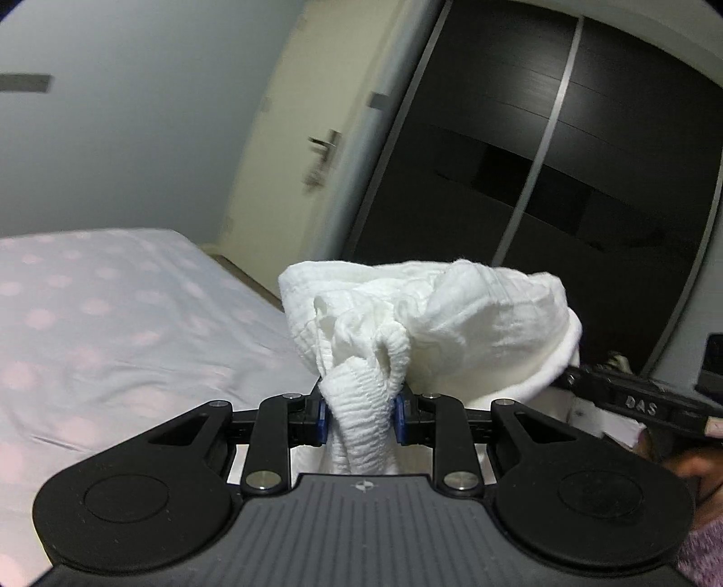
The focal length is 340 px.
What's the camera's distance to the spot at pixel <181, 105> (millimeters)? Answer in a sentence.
The spot at pixel <181, 105> is at a depth of 1544 mm.
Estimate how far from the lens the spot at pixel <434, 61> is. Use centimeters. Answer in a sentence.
The spot at pixel <434, 61> is at a depth of 144.2 cm.
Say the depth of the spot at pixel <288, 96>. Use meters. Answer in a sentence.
From the viewpoint of this photo, the spot at pixel <288, 96> is 1.863 m away.
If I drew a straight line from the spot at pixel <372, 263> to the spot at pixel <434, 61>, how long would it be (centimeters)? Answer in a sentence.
The segment joining the spot at pixel <372, 263> and the spot at pixel <434, 61> has a length of 119.9 cm.
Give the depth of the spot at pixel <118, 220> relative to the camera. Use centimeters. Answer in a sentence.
Relative to the camera, the spot at pixel <118, 220> sits at a depth of 157.4 cm.
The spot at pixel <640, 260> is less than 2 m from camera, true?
Yes.
